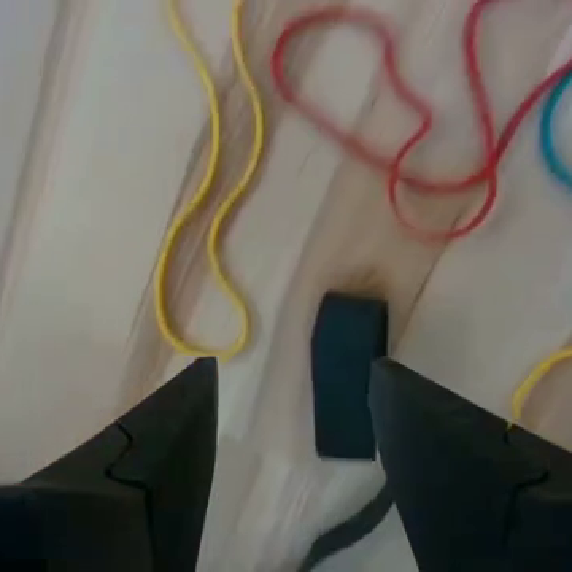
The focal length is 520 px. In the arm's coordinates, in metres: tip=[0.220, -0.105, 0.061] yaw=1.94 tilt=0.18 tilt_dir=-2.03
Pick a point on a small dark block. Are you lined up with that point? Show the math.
Small dark block: at (348, 374)
Going straight down, the gripper lands at: (304, 307)
Error right in the picture ≈ 0.015 m
Error up in the picture ≈ -0.019 m
Picture right, in the arm's axes = (cos(yaw), sin(yaw)) = (cos(1.94), sin(1.94)) = (-0.361, 0.933)
Picture up, in the arm's axes = (-sin(yaw), cos(yaw)) = (-0.933, -0.361)
Move = error right * picture right + error up * picture up = 0.015 * (-0.361, 0.933) + (-0.019) * (-0.933, -0.361) = (0.012, 0.021) m
Goal = tip + move = (0.220, -0.105) + (0.012, 0.021) = (0.232, -0.084) m
Length of the move = sqrt(0.012^2 + 0.021^2) = 0.024 m
Lined up (within 0.02 m)? 0.024 >= 0.02, so no
